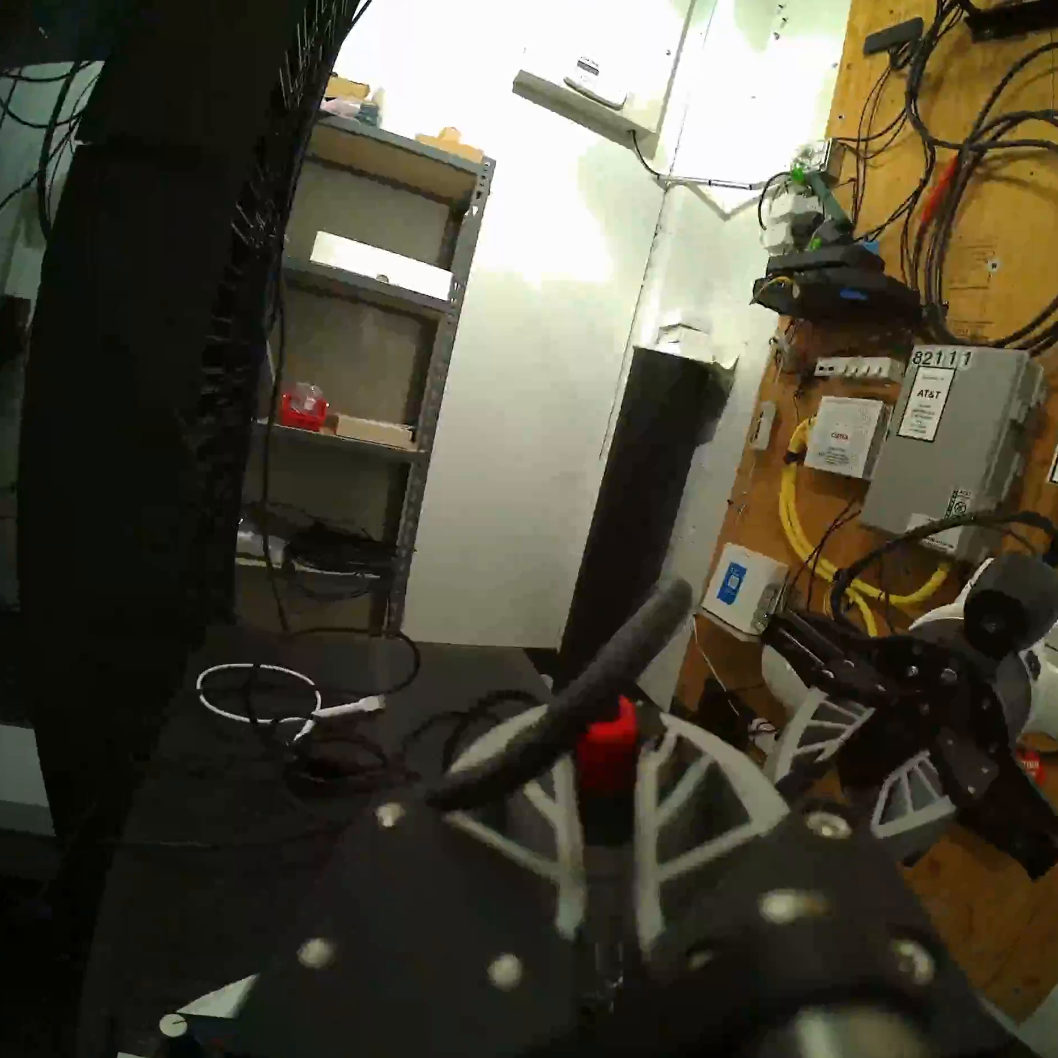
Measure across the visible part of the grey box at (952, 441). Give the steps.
Physical size: about 24.3 cm
Edge pixels: (890, 421), (1022, 464)
Size in pixels = sqrt((1022 - 890)^2 + (464 - 421)^2) = 139 px
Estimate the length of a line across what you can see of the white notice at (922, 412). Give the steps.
Physical size: about 13.7 cm
Edge pixels: (915, 438), (936, 367)
Size in pixels = sqrt((936 - 915)^2 + (438 - 367)^2) = 74 px
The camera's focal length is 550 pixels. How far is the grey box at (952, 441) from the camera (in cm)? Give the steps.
Depth = focal length * physical size / size in pixels = 550 * 24.3 / 139 = 96.2 cm
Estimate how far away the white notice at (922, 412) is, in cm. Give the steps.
Depth = focal length * physical size / size in pixels = 550 * 13.7 / 74 = 101.8 cm
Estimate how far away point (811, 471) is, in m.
1.345
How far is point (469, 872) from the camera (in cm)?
6.9
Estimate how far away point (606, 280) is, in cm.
176.4
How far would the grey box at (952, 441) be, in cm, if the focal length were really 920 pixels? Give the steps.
Depth = focal length * physical size / size in pixels = 920 * 24.3 / 139 = 160.8 cm
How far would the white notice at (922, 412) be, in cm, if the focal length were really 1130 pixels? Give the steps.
Depth = focal length * physical size / size in pixels = 1130 * 13.7 / 74 = 209.2 cm
